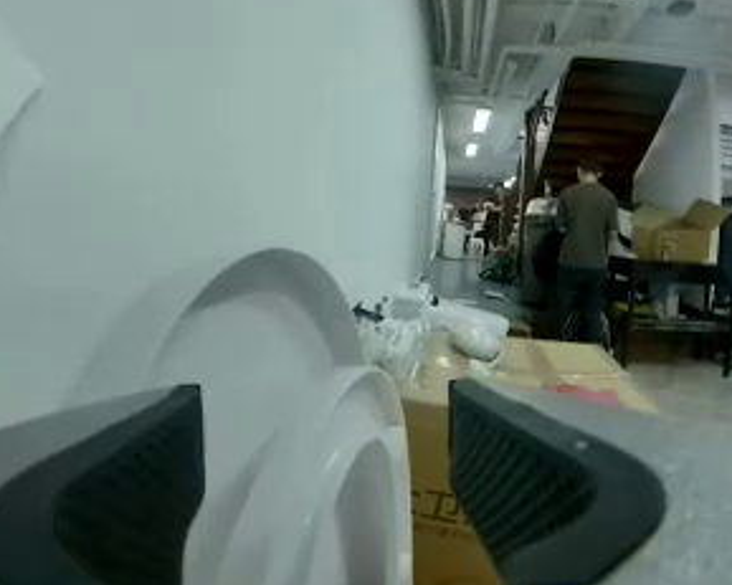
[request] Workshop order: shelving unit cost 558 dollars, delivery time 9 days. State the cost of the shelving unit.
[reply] 558 dollars
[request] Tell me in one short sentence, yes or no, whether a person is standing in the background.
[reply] Yes, a person is standing in the background.
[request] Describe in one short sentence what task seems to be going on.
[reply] The gripper seems to be handling, or about to grasp, a curved white object beside a wall.
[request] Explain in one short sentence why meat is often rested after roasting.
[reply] Resting lets the juices redistribute so the meat stays moist when it is sliced.
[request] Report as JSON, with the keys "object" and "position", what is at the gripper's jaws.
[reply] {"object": "curved white object", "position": "between the jaws"}
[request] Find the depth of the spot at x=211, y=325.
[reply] 23.9 centimeters
